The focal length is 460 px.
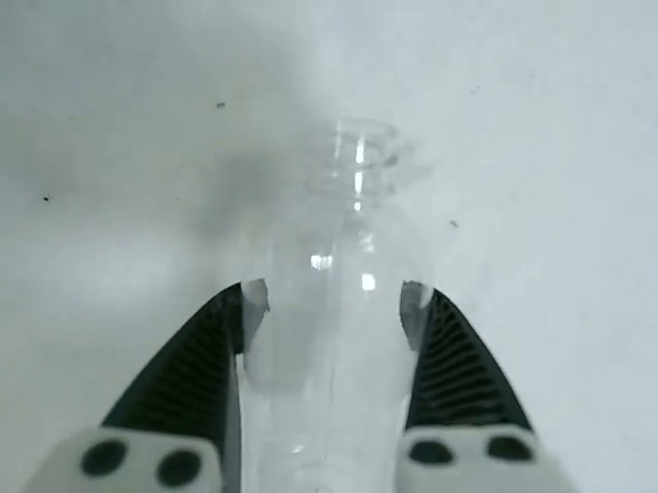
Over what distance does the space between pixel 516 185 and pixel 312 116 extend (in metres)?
0.070

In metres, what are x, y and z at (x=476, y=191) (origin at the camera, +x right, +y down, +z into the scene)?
(0.045, -0.018, 0.150)

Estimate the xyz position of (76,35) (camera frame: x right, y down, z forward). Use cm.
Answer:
(-6.9, -5.6, 12.3)

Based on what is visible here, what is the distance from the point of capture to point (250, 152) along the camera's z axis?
0.138 metres

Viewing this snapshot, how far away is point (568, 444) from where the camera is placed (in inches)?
7.48

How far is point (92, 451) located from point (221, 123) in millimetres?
92

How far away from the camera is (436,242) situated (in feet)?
0.507

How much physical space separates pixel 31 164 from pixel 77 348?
0.197ft

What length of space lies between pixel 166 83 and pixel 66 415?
0.117m

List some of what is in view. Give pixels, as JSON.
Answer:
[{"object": "clear capless plastic bottle", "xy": [355, 196]}]

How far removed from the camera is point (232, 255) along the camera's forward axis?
14.6cm

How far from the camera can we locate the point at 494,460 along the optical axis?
2.88 inches

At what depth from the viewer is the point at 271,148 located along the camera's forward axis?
0.138m

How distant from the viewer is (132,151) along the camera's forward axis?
0.134m

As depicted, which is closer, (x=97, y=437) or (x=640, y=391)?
(x=97, y=437)

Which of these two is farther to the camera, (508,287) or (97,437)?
(508,287)

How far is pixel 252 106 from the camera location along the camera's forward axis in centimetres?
13.4
